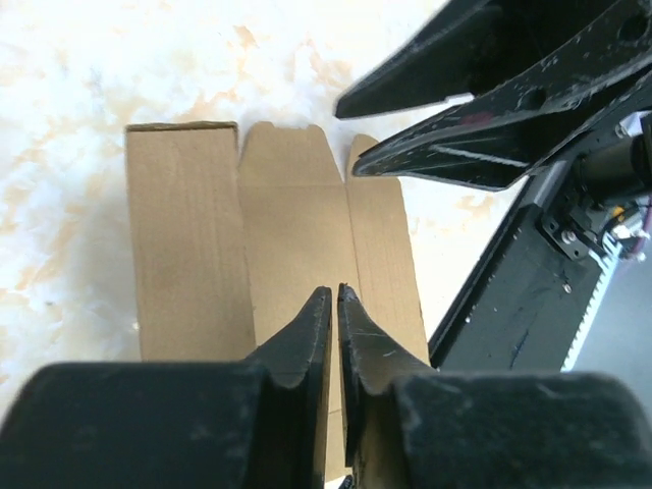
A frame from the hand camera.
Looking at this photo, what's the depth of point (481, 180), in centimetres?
19.8 centimetres
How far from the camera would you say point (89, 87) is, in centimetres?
26.0 centimetres
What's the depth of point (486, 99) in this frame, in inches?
6.0 inches
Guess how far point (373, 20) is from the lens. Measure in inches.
14.3 inches
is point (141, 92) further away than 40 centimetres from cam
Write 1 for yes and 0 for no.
0
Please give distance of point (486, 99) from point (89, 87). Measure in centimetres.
25.0 centimetres
